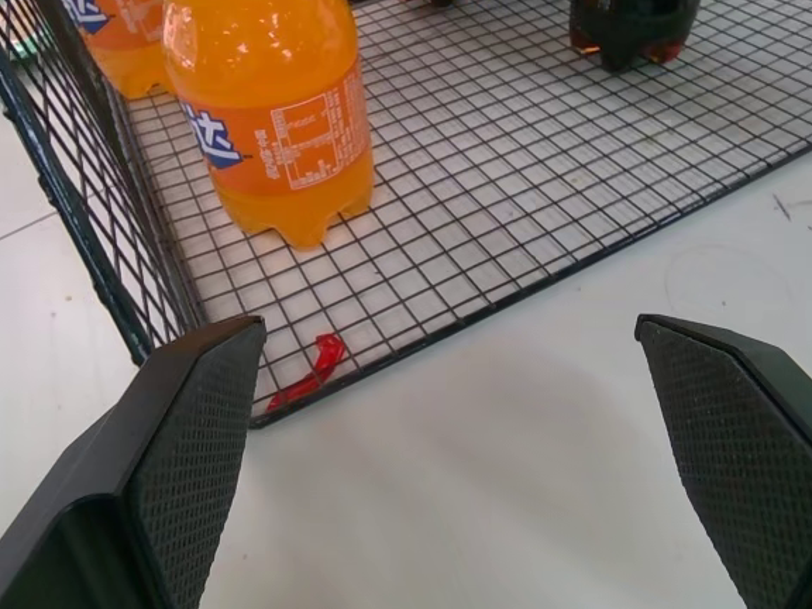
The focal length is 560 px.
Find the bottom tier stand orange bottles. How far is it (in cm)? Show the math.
Position in the image: (267, 96)
Edge pixels: (182, 103), (360, 64)
Size in the image = sqrt((360 - 182)**2 + (103 - 64)**2) = 182 px
True size ~ 5.8 cm
Distance = focal length * true size / size in the image = 560 * 5.8 / 182 = 17.8 cm
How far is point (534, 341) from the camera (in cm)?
18.0
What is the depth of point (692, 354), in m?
0.086
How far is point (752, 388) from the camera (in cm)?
7.1
